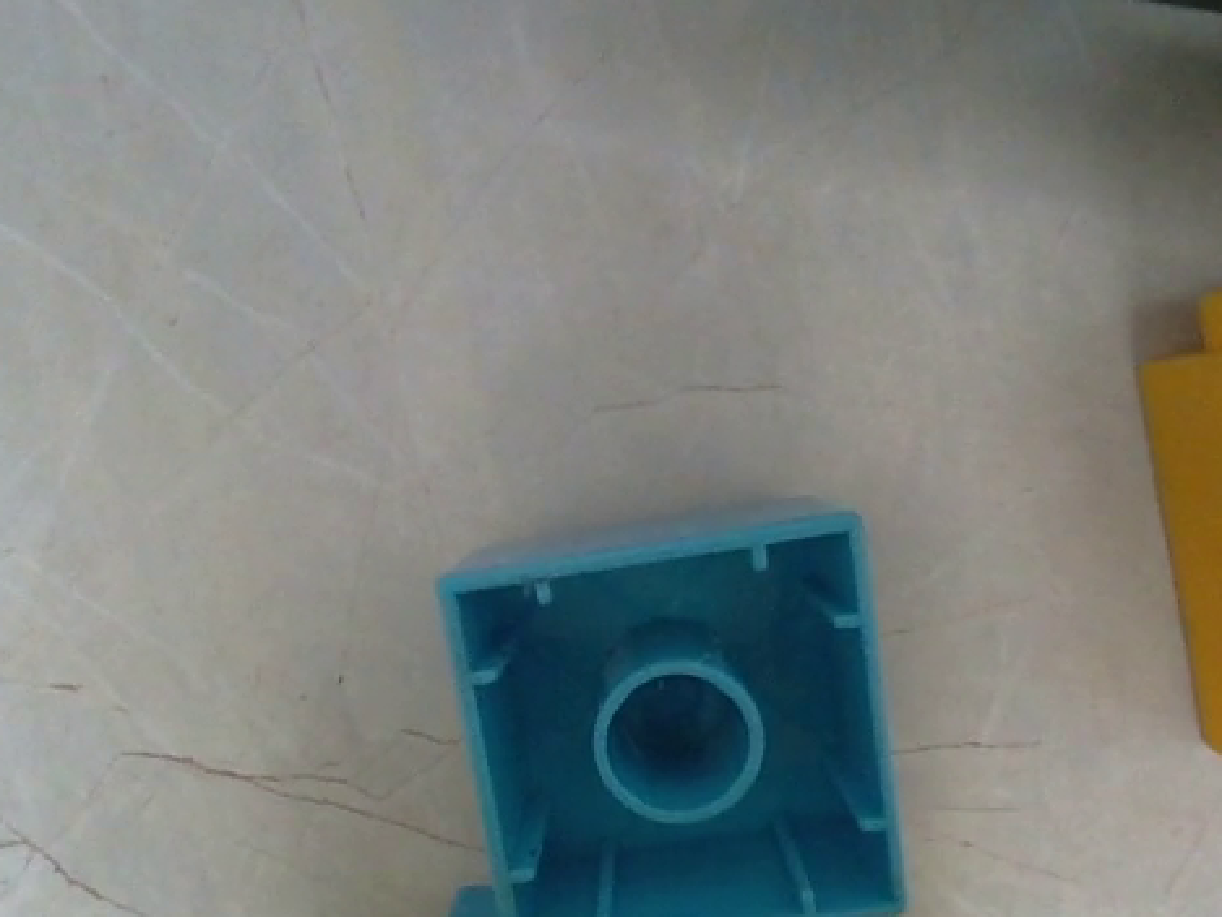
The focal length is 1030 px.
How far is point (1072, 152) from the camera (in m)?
0.09
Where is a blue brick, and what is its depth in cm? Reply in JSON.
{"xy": [741, 631], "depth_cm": 9.2}
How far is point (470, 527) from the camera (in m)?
0.10
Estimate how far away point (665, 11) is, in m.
0.09
